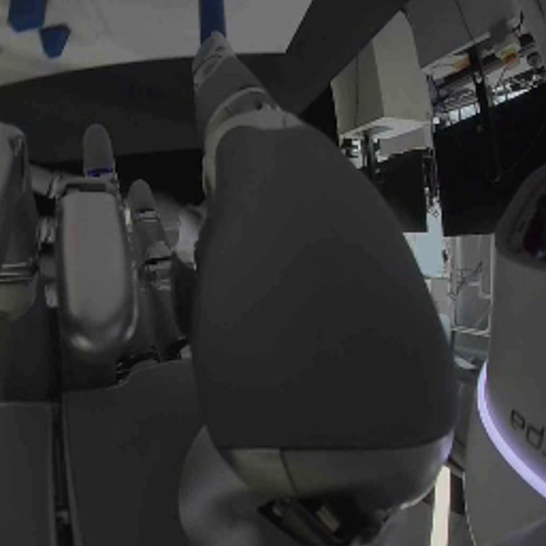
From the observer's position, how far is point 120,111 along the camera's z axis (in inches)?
12.62

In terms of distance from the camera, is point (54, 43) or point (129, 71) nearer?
point (54, 43)

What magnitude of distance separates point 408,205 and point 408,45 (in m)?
0.720

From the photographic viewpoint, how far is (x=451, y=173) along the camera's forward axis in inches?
42.13

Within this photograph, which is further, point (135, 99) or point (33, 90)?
point (135, 99)

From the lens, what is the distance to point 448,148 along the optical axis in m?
1.061

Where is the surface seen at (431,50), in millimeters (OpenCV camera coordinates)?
(613, -589, 840)

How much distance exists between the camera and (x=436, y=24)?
789mm

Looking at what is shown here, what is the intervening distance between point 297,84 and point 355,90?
1339mm

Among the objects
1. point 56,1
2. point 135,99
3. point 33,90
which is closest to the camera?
point 56,1

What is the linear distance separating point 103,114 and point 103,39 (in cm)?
18.1

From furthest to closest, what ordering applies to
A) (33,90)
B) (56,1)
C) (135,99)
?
(135,99), (33,90), (56,1)

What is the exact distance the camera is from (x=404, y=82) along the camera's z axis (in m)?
1.373

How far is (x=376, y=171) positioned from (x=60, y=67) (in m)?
1.744

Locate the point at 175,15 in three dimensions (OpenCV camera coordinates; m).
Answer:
(-0.065, -0.146, 0.161)

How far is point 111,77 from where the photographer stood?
0.758 ft

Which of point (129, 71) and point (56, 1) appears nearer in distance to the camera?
point (56, 1)

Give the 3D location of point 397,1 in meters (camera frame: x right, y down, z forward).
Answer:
(0.118, -0.174, 0.190)

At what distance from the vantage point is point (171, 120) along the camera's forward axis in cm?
39.1

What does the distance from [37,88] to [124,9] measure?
163 millimetres

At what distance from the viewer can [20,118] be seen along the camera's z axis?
251 millimetres

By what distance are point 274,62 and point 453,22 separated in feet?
2.954

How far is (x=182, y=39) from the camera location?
0.629ft
